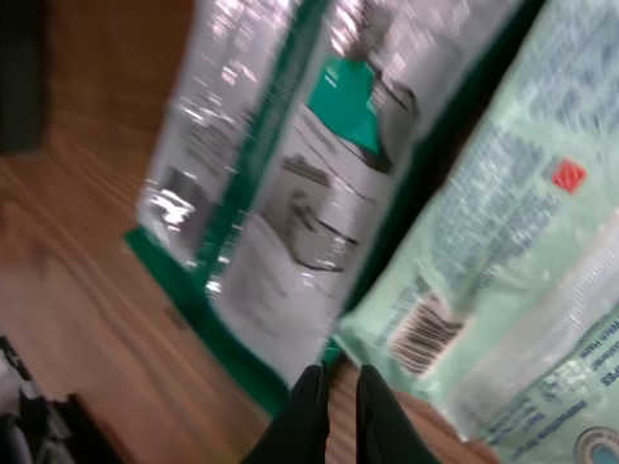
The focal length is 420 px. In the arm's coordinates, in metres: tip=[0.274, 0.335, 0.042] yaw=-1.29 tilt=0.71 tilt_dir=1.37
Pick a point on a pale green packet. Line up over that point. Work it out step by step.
Pale green packet: at (608, 159)
Where the gripper would land: (422, 333)
Error right in the picture ≈ 0.045 m
Error up in the picture ≈ 0.051 m
Picture right, in the arm's axes = (cos(yaw), sin(yaw)) = (cos(-1.29), sin(-1.29)) = (0.277, -0.961)
Picture up, in the arm's axes = (-sin(yaw), cos(yaw)) = (0.961, 0.277)
Move = error right * picture right + error up * picture up = 0.045 * (0.277, -0.961) + 0.051 * (0.961, 0.277) = (0.061, -0.029) m
Target = tip + move = (0.274, 0.335) + (0.061, -0.029) = (0.335, 0.306) m
Distance to move = sqrt(0.061^2 + (-0.029)^2) = 0.068 m
Lined up before moving (within 0.02 m)? 0.068 >= 0.02, so no
